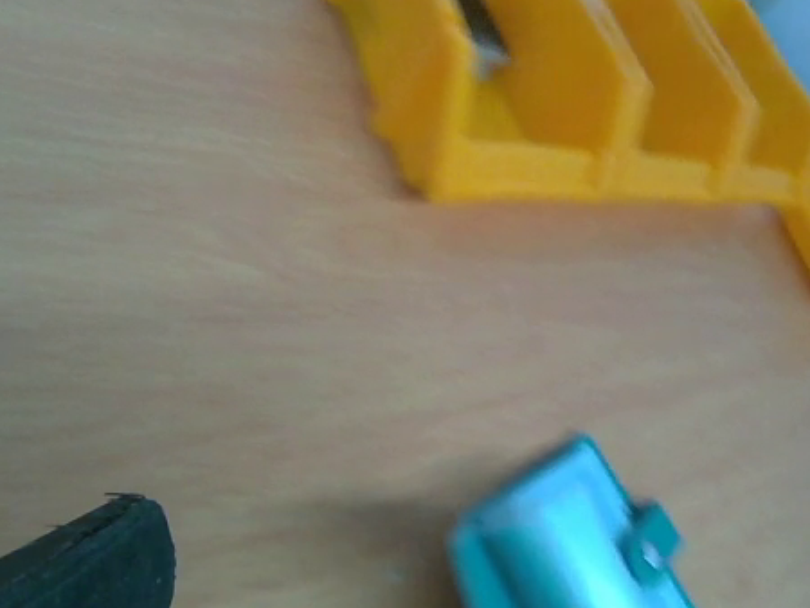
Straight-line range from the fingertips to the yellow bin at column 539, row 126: 339 millimeters.
